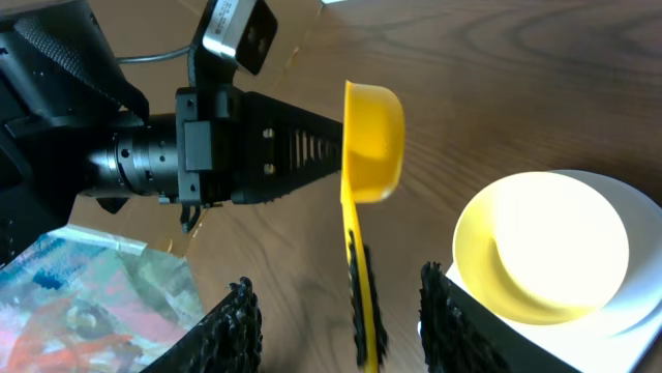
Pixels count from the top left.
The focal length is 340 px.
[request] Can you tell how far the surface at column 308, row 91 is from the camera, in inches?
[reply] 30.6 inches
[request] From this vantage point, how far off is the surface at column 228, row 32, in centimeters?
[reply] 19.4 centimeters
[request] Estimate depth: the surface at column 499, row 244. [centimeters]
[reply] 30.9 centimeters
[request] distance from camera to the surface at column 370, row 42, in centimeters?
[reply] 67.1 centimeters
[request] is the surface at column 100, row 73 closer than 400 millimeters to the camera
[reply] yes
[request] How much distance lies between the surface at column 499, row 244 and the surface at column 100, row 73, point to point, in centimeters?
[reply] 33.4 centimeters
